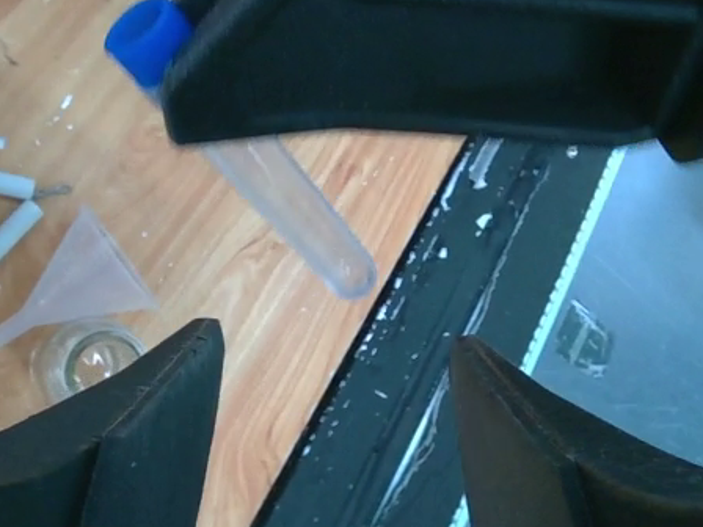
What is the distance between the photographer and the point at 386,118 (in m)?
0.113

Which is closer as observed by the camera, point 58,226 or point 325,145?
point 58,226

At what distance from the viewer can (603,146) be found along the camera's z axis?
11.1 cm

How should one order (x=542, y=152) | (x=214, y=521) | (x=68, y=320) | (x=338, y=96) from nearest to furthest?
1. (x=338, y=96)
2. (x=68, y=320)
3. (x=214, y=521)
4. (x=542, y=152)

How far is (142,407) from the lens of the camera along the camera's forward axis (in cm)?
9.4

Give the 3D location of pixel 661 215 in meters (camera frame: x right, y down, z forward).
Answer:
(0.265, -0.041, 0.583)

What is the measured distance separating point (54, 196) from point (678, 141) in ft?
1.003

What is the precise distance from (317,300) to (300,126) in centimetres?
30.0

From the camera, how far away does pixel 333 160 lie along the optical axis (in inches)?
16.66

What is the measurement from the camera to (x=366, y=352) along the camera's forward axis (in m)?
0.423

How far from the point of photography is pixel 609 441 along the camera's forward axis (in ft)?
0.286

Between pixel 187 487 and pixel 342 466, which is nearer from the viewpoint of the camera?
pixel 187 487

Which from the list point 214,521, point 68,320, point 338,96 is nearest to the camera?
point 338,96

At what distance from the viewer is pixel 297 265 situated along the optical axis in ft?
1.322

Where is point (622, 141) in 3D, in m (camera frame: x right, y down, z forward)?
(0.045, -0.020, 0.113)

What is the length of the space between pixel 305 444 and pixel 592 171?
31.5 cm

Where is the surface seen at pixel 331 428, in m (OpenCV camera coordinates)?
(-0.012, 0.099, 0.405)

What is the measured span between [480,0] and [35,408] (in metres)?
0.305

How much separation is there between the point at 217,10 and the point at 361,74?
24 millimetres

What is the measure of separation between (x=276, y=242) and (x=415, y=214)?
4.06 inches

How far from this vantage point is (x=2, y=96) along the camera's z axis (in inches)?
12.94

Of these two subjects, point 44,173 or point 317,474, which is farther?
point 317,474

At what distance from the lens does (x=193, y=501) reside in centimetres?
12.6
